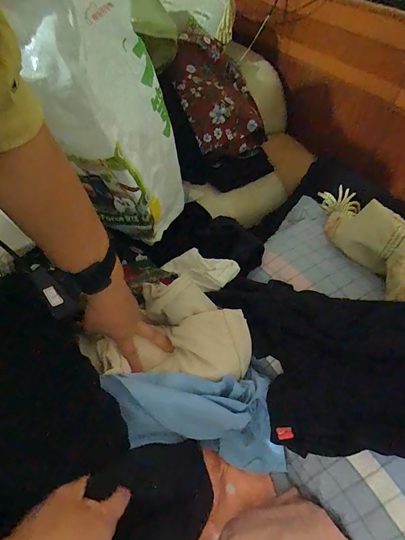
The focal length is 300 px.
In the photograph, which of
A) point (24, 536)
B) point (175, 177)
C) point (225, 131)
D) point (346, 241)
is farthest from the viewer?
point (225, 131)

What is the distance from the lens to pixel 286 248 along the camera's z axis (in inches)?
22.31

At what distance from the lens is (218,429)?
0.445 m

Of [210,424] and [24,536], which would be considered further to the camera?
[210,424]

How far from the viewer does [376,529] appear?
34.9cm

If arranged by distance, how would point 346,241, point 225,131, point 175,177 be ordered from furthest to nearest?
point 225,131
point 175,177
point 346,241

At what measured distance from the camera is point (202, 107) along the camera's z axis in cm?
66.7

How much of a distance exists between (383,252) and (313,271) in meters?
0.108

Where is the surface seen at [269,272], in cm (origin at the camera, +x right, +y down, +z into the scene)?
(12.2, 0.5, 54.9)

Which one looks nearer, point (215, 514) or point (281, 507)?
point (281, 507)

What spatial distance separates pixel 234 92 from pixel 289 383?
609mm

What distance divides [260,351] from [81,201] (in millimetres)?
322

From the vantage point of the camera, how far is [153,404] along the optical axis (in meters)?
0.392

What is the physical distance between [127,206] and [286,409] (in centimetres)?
39.7

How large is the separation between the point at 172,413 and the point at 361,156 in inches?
30.04

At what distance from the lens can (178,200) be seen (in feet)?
1.961

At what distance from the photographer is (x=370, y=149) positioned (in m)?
0.734

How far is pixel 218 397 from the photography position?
1.366 feet

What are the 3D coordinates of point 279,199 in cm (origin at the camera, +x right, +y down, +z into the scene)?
(22.6, -20.5, 88.2)

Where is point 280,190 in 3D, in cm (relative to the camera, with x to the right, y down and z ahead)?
(22.7, -23.3, 88.1)

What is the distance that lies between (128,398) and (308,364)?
250 millimetres

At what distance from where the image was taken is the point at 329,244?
0.527 meters
